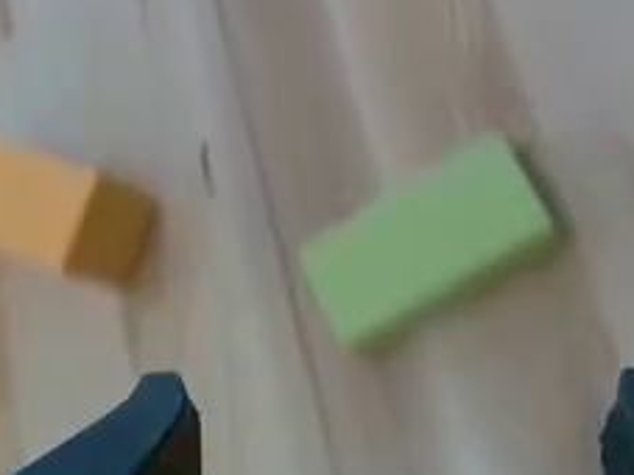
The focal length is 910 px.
Prompt: From the camera's view, to reach the green block near (453, 227), which way must the orange block near (23, 202) travel horizontally?
[a] left [b] right
Response: [b]

Prompt: Is the measured width of the green block near (453, 227) below 7 cm?
[a] No [b] Yes
Response: [b]

